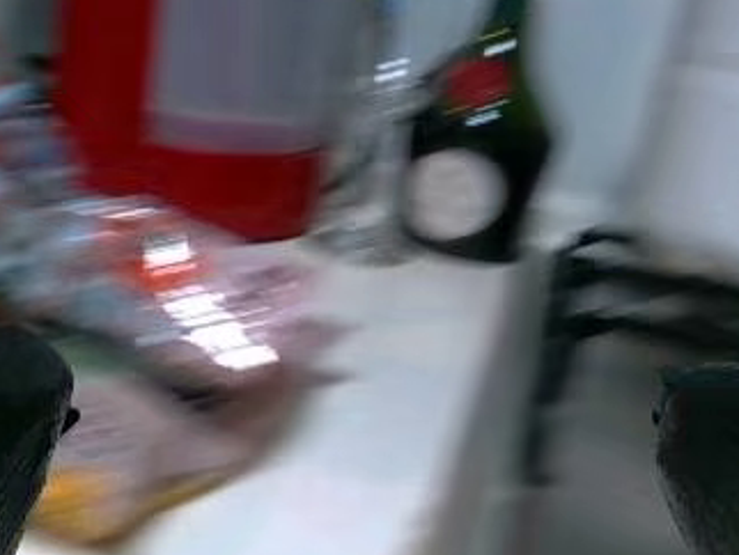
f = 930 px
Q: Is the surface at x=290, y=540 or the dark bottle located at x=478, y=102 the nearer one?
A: surface at x=290, y=540
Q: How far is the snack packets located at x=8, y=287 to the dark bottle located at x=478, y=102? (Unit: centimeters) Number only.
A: 38.4
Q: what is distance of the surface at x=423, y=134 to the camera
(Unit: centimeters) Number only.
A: 56.3
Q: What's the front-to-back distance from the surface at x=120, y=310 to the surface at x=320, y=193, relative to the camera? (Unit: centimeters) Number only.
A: 36.1
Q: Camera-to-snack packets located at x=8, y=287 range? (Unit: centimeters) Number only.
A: 23.2
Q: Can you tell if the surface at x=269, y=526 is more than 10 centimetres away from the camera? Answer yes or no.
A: Yes
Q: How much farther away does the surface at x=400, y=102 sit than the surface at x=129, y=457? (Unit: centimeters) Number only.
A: 32.6
